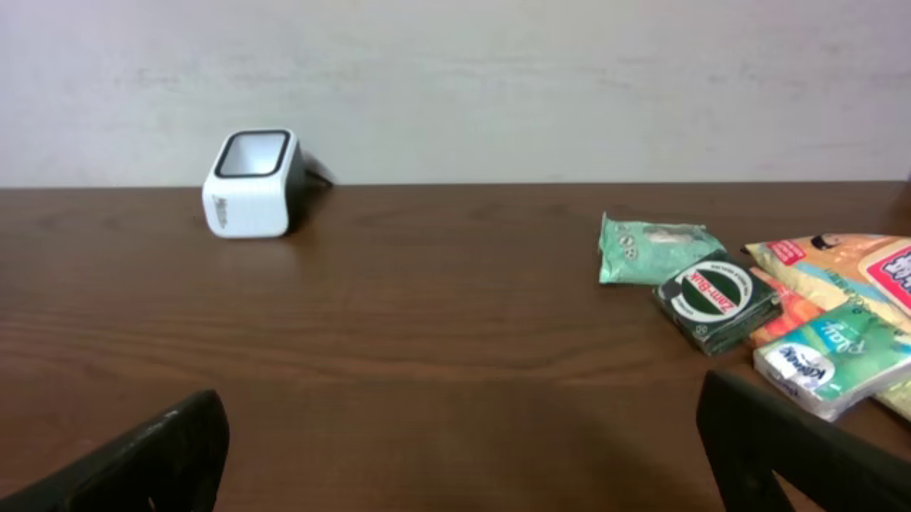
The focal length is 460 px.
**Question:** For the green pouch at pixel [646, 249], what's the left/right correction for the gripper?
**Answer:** Right: 0.171 m

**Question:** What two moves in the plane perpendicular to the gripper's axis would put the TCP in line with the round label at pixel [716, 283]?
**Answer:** Right: 0.202 m / down: 0.096 m

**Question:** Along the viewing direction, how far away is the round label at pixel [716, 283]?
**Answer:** 0.353 m

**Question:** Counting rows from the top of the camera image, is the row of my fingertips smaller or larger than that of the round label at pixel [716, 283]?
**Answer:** Larger

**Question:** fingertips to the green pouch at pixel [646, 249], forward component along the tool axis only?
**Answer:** 0.303 m

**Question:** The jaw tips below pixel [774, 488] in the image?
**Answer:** No

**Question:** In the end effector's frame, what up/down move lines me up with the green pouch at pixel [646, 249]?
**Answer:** Down: 0.095 m

